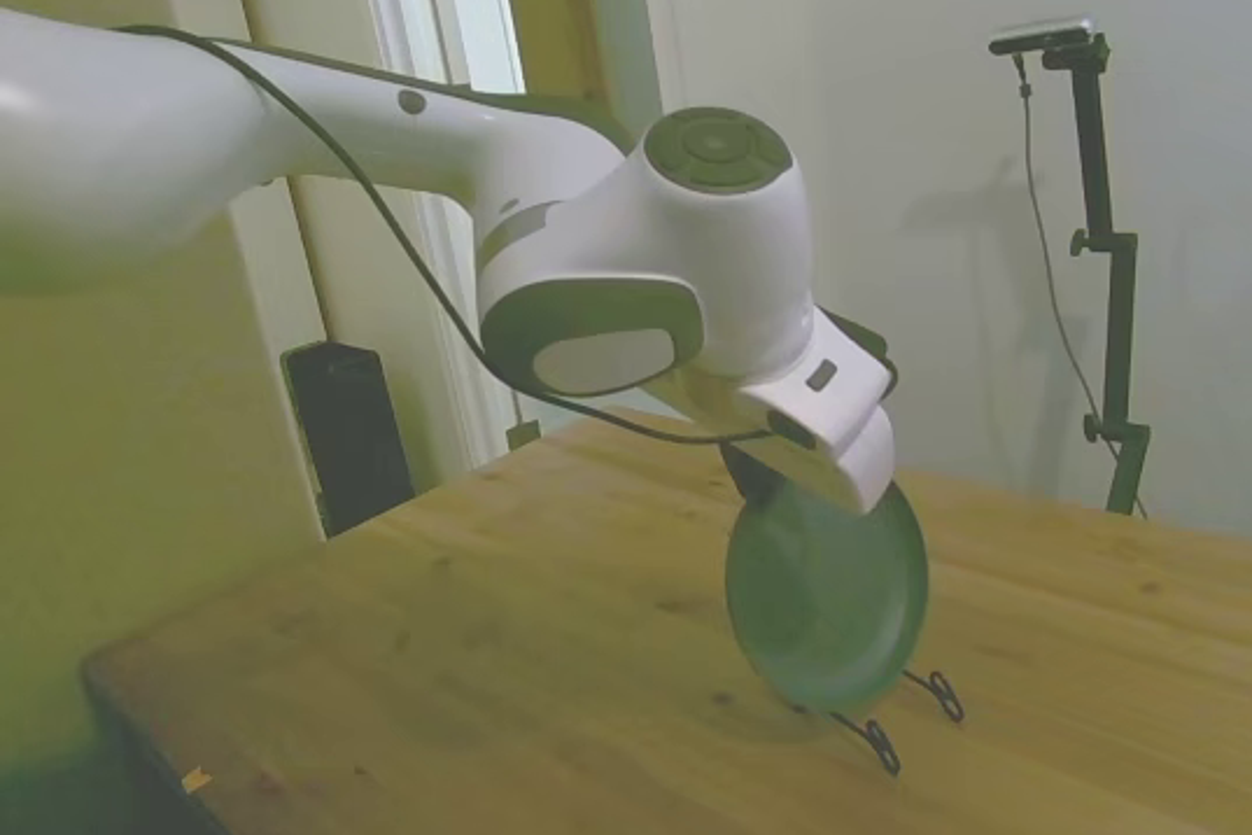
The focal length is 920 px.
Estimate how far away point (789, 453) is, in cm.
57.5
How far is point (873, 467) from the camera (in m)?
0.54
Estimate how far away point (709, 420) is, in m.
0.62
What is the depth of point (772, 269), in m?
0.45
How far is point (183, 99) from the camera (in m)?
0.37
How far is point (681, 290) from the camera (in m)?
0.44
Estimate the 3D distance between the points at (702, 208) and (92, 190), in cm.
23.6
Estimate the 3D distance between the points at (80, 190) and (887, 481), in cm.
43.4
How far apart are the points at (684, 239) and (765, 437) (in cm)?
19.4
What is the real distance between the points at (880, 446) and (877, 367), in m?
0.05
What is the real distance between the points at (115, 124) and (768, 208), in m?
0.26
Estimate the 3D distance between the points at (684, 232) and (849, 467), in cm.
18.4
